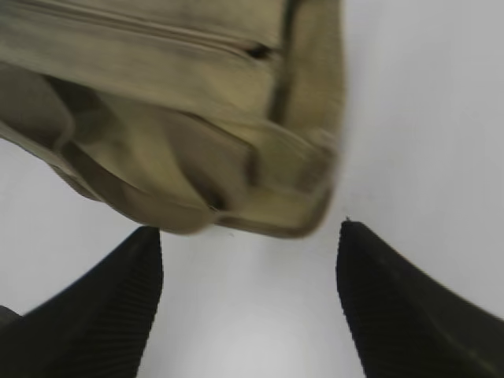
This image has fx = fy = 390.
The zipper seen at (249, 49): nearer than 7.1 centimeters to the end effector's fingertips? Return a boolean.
false

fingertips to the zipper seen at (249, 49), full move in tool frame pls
0.2 centimeters right, 4.8 centimeters up, 12.0 centimeters forward

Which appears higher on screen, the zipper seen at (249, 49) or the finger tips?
the zipper seen at (249, 49)

